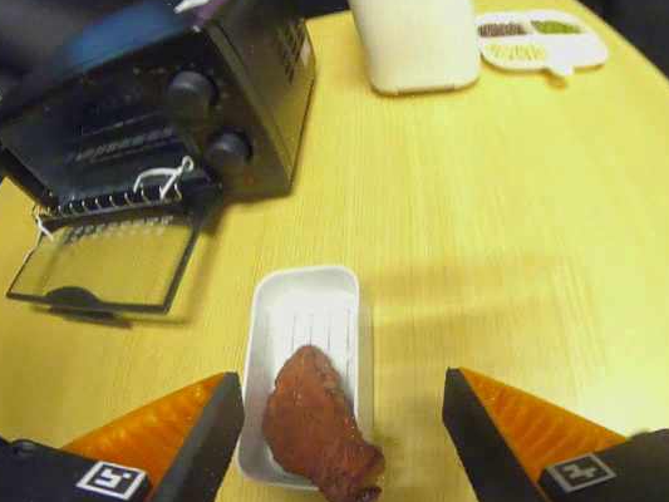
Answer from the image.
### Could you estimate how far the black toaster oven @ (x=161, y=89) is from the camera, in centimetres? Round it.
Approximately 26 cm.

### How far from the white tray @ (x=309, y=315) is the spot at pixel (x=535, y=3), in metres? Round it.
Approximately 0.66 m.

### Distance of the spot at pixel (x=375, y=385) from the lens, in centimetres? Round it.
Approximately 26 cm.

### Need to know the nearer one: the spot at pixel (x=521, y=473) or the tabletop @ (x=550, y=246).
The spot at pixel (x=521, y=473).

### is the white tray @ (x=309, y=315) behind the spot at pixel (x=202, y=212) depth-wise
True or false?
False.

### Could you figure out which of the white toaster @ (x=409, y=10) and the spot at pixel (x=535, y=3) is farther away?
The spot at pixel (x=535, y=3).

